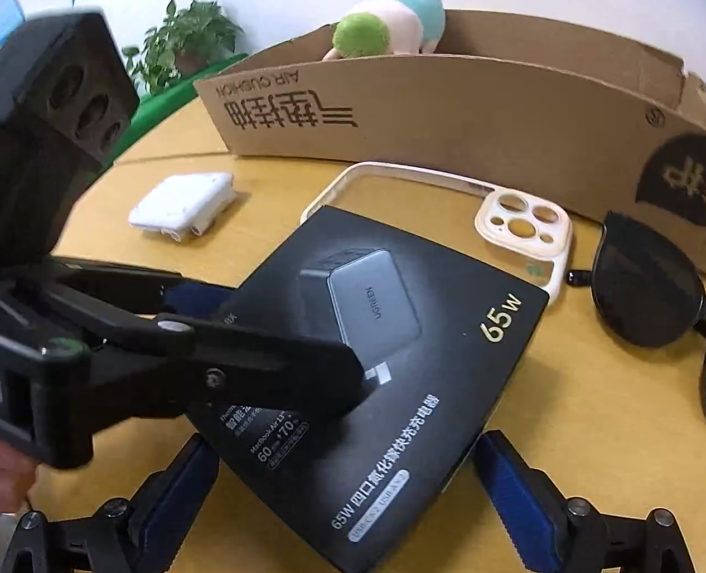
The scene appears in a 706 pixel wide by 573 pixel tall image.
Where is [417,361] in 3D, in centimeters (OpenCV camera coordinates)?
(1.7, 2.0, 8.9)

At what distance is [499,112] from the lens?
0.518ft

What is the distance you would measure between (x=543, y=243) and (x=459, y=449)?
122 mm

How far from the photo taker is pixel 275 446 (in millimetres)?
83

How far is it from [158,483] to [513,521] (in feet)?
0.30

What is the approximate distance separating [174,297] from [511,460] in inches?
5.56

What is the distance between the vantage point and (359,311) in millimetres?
101

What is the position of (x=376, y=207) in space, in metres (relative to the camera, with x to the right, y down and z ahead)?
(0.014, -0.049, 0.206)

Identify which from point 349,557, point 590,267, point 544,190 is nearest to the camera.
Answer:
point 349,557

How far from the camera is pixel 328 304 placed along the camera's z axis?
4.17 inches

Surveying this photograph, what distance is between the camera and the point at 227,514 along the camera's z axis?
0.365ft

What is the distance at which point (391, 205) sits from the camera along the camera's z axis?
0.20 metres

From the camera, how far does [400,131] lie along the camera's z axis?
208 millimetres

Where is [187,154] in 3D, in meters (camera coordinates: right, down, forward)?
(-0.209, -0.179, 0.384)

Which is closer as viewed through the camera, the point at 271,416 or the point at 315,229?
the point at 271,416

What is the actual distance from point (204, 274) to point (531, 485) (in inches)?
8.27

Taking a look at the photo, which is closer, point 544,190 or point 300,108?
point 544,190

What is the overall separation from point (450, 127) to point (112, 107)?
0.18 m

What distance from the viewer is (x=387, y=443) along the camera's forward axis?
0.08 m

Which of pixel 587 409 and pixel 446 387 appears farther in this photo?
pixel 587 409

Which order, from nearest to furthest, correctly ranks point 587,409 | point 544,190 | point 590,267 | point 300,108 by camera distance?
point 587,409, point 590,267, point 544,190, point 300,108

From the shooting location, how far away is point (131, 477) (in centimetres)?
13.0

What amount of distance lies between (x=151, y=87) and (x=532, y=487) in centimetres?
157.4
